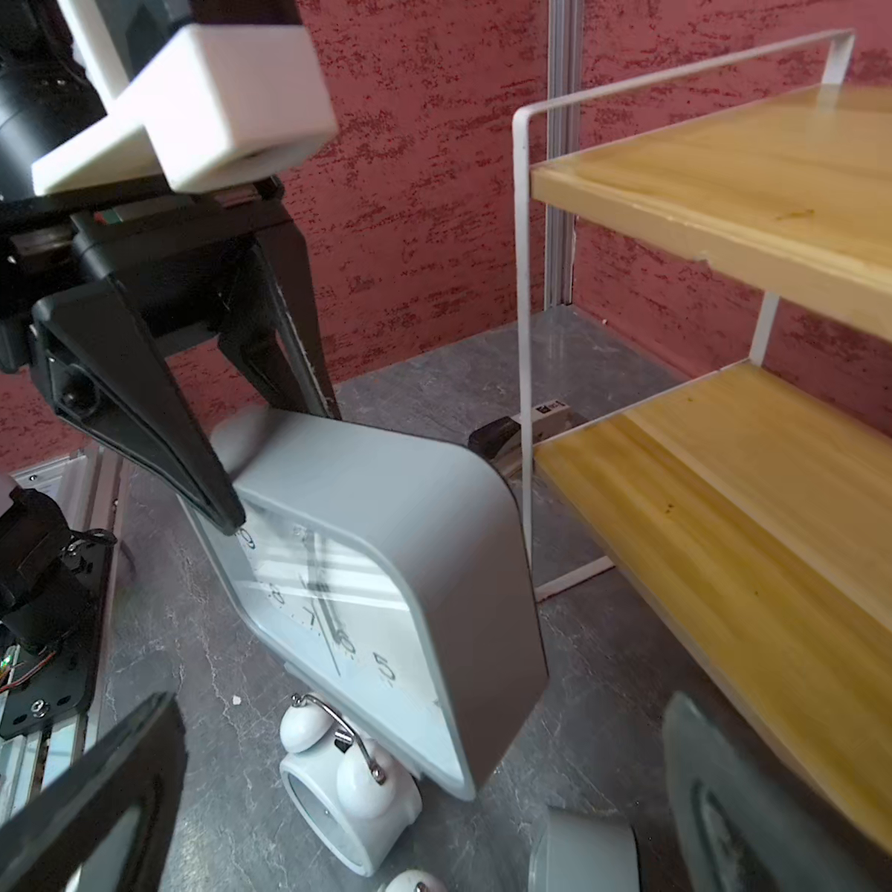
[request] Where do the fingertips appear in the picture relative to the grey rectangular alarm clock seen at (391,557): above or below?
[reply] below
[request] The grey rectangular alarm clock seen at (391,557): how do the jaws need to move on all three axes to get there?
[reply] 0.7 cm left / 1.4 cm up / 2.8 cm forward
